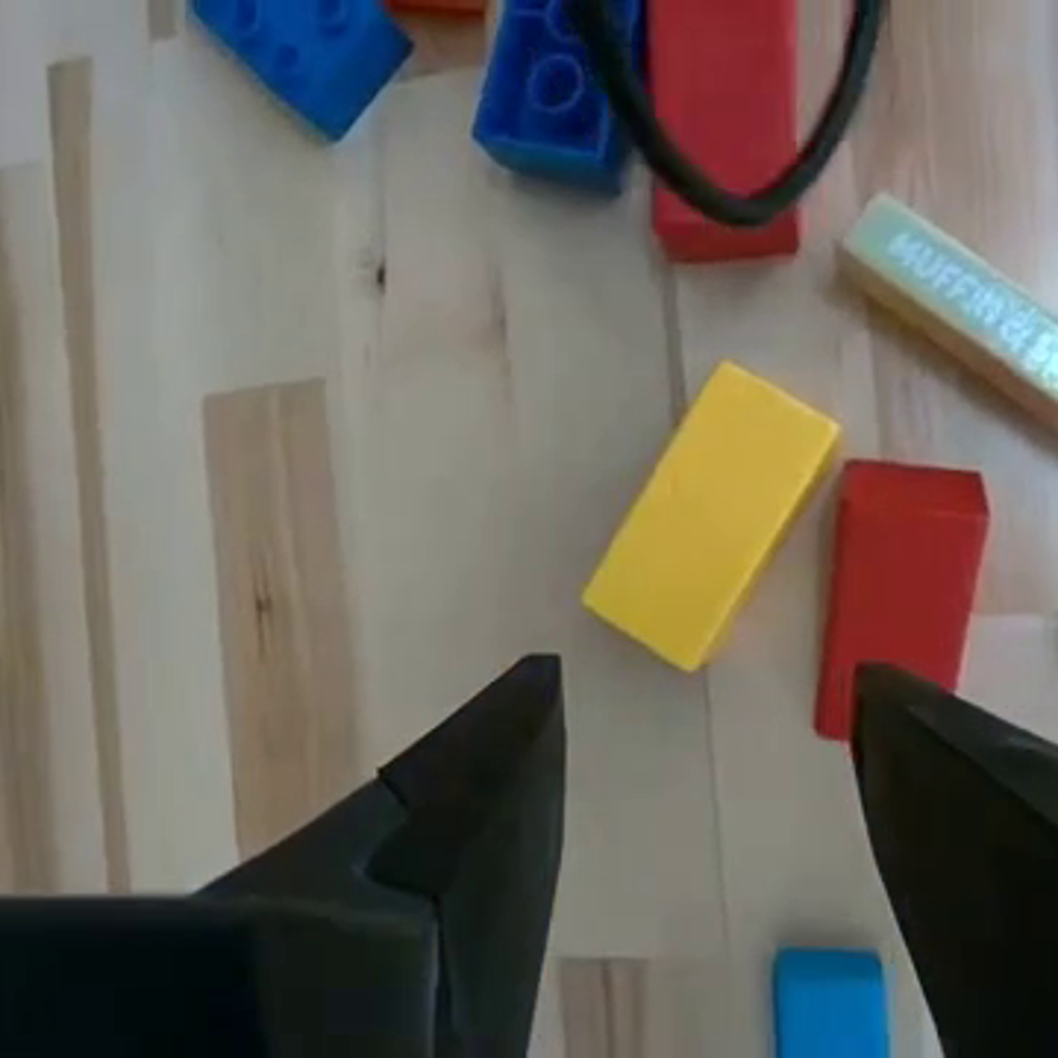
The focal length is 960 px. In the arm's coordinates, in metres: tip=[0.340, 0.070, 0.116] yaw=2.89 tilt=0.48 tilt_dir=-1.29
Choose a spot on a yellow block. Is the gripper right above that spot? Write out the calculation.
Yellow block: at (747, 454)
Spot straight below the gripper: (798, 640)
Error right in the image ≈ -0.007 m
Error up in the image ≈ 0.039 m
Image right, in the arm's axes = (cos(yaw), sin(yaw)) = (cos(2.89), sin(2.89)) = (-0.969, 0.249)
Image up, in the arm's axes = (-sin(yaw), cos(yaw)) = (-0.249, -0.969)
Move = error right × image right + error up × image up = -0.007 × (-0.969, 0.249) + 0.039 × (-0.249, -0.969) = (-0.003, -0.040) m
Target = tip + move = (0.340, 0.070) + (-0.003, -0.040) = (0.337, 0.030) m
Distance to move = √((-0.003)² + (-0.040)²) = 0.040 m
Lined up (within 0.02 m)? 0.040 ≥ 0.02, so no
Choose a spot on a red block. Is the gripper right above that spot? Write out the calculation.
Red block: at (912, 509)
Spot straight below the gripper: (798, 640)
Error right in the image ≈ 0.026 m
Error up in the image ≈ 0.028 m
Image right, in the arm's axes = (cos(yaw), sin(yaw)) = (cos(2.89), sin(2.89)) = (-0.969, 0.249)
Image up, in the arm's axes = (-sin(yaw), cos(yaw)) = (-0.249, -0.969)
Move = error right × image right + error up × image up = 0.026 × (-0.969, 0.249) + 0.028 × (-0.249, -0.969) = (-0.032, -0.021) m
Target = tip + move = (0.340, 0.070) + (-0.032, -0.021) = (0.308, 0.049) m
Distance to move = √((-0.032)² + (-0.021)²) = 0.038 m
Lined up (within 0.02 m)? 0.038 ≥ 0.02, so no
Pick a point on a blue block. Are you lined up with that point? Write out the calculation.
Blue block: at (324, 48)
Spot straight below the gripper: (798, 640)
Error right in the image ≈ -0.107 m
Error up in the image ≈ 0.141 m
Image right, in the arm's axes = (cos(yaw), sin(yaw)) = (cos(2.89), sin(2.89)) = (-0.969, 0.249)
Image up, in the arm's axes = (-sin(yaw), cos(yaw)) = (-0.249, -0.969)
Move = error right × image right + error up × image up = -0.107 × (-0.969, 0.249) + 0.141 × (-0.249, -0.969) = (0.069, -0.163) m
Target = tip + move = (0.340, 0.070) + (0.069, -0.163) = (0.409, -0.093) m
Distance to move = √(0.069² + (-0.163)²) = 0.177 m
Lined up (within 0.02 m)? 0.177 ≥ 0.02, so no
